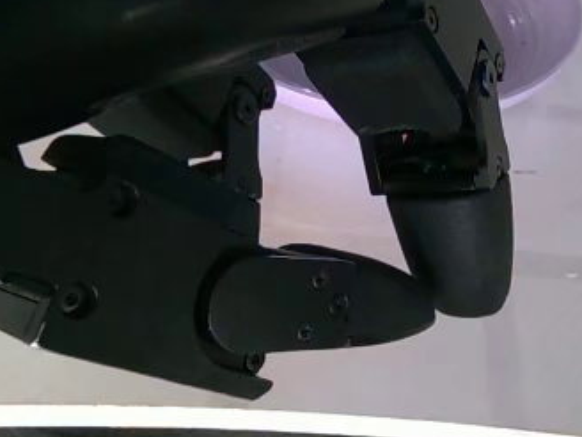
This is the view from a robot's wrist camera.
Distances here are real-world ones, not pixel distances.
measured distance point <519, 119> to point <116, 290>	256 mm
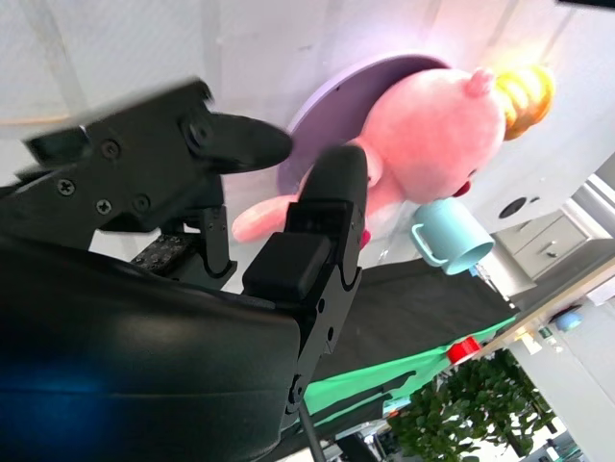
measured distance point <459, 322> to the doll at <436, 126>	933 mm
